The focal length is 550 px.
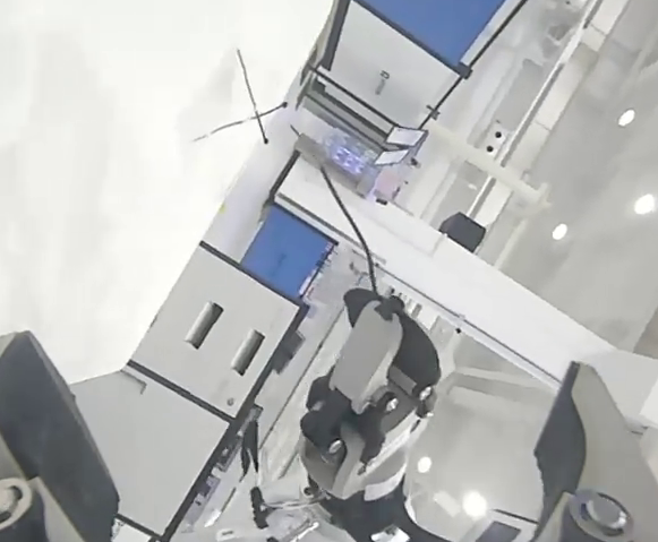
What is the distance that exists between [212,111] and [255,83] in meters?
0.115

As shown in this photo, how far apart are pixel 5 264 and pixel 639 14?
6.766 metres

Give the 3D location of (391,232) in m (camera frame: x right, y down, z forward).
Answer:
(0.520, -0.303, 4.368)

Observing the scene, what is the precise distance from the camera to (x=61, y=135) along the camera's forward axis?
27.3cm

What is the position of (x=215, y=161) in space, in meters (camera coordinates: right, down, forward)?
(-0.134, -0.126, 0.615)

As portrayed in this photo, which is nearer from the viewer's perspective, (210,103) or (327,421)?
(327,421)

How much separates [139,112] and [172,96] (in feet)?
0.156

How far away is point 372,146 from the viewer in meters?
4.127

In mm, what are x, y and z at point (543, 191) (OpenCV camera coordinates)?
(2215, -794, 5520)

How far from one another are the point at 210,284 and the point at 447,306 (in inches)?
131.73

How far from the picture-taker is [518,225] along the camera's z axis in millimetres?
5648

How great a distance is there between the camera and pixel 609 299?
4616mm

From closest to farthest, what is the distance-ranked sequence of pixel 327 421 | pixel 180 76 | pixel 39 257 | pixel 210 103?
1. pixel 327 421
2. pixel 39 257
3. pixel 180 76
4. pixel 210 103

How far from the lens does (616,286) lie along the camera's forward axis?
4.619 metres

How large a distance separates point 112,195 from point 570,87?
6150 millimetres

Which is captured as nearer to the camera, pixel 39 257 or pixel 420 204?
pixel 39 257

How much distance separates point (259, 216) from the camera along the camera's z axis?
4.576m

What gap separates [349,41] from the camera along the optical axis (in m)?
3.508

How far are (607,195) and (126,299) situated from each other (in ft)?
18.305

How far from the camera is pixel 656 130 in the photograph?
16.653 feet

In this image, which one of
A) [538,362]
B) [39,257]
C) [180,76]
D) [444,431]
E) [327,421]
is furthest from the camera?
[444,431]

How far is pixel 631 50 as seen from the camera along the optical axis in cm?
564.2
